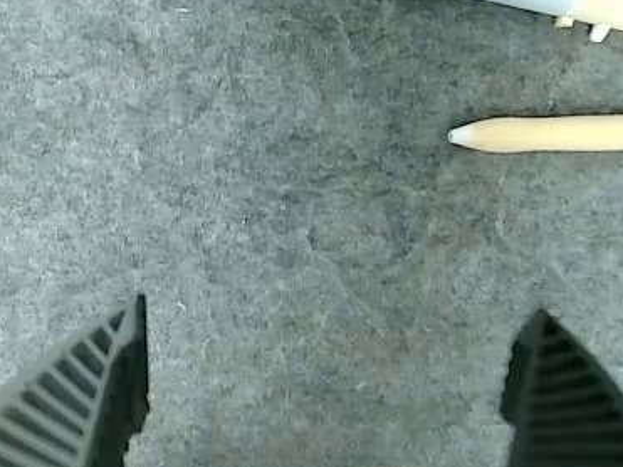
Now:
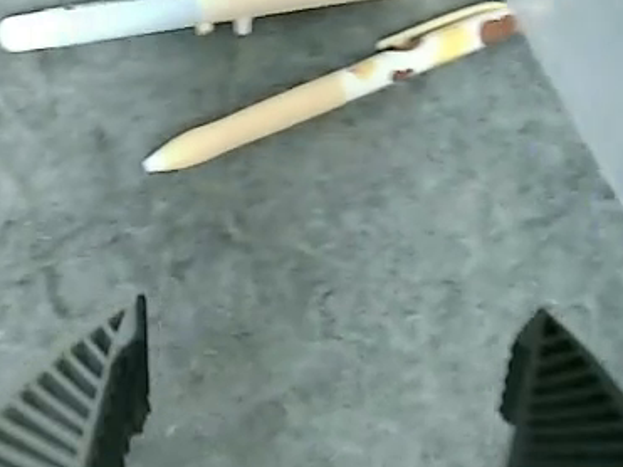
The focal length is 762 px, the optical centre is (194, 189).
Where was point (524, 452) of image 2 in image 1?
on the gripper
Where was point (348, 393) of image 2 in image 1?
hidden
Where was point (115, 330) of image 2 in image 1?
on the gripper
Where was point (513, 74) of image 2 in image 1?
out of view
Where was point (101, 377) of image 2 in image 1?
on the gripper
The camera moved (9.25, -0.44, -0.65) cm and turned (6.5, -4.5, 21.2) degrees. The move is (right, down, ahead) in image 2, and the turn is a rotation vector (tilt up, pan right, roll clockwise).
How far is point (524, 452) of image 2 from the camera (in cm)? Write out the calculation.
Match in image 1: it moves with the camera, so can't triangulate
Estimated depth ≈ 8.8 cm
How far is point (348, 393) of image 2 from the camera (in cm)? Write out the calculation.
Match in image 1: hidden, so can't triangulate
Estimated depth ≈ 25.1 cm
